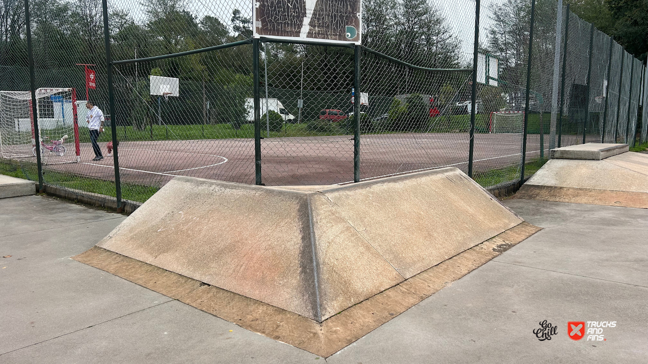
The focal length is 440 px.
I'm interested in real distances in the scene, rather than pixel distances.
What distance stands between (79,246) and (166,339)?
2.75 meters

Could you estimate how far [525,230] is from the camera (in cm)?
565

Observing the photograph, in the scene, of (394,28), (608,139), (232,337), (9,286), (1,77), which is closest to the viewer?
(232,337)

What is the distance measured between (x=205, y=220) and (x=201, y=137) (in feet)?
13.0

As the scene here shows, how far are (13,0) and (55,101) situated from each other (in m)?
3.45

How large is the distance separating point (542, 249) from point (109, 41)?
20.5 feet

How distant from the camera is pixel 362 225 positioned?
13.1ft

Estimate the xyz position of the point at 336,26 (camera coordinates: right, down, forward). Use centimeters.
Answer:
(13, -157, 447)

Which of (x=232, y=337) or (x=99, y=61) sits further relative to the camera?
(x=99, y=61)

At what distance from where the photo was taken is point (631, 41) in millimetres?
28938

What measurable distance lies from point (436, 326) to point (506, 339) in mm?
444

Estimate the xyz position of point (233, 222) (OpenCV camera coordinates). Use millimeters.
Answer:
(-840, 375, 4113)

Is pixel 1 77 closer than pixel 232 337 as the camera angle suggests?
No

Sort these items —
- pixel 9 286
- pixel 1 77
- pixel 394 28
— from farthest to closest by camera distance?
pixel 1 77 > pixel 394 28 > pixel 9 286

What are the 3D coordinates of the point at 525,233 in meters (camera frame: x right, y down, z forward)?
(2.52, 0.65, 5.52)

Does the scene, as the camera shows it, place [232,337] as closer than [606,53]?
Yes

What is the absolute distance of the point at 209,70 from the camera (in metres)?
6.05

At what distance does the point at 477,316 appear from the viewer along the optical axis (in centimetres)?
319

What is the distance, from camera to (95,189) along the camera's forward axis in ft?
26.7

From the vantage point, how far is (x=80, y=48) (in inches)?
311

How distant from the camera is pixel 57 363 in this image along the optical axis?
261 cm

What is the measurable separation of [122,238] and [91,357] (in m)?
2.26

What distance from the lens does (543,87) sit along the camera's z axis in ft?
30.6
